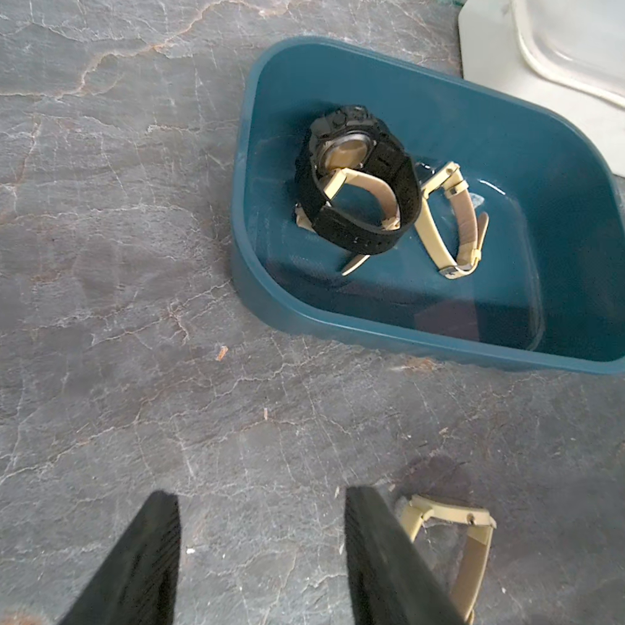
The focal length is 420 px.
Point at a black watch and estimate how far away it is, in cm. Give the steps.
Pixel: (352, 141)
Edge pixels: (319, 118), (391, 247)
Apparent span = sqrt((391 - 319)**2 + (247 - 118)**2) = 148 px
Actual span ~ 8.3 cm
Depth = focal length * actual span / apparent span = 420 * 8.3 / 148 = 23.6 cm
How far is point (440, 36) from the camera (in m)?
0.385
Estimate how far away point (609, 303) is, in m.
0.255
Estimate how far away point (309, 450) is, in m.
0.229
